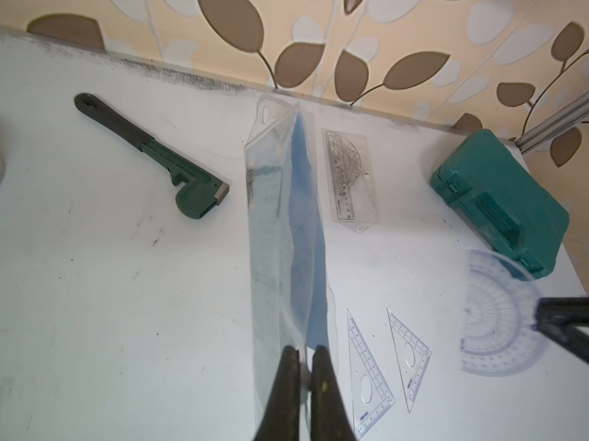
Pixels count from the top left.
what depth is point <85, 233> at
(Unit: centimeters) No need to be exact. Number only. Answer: 29
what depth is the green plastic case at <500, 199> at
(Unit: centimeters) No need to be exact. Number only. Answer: 42
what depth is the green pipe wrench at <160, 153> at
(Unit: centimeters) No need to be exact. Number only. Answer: 33
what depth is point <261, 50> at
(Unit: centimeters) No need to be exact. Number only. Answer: 42
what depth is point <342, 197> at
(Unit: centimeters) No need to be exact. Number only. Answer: 40
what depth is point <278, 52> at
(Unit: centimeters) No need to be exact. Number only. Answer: 42
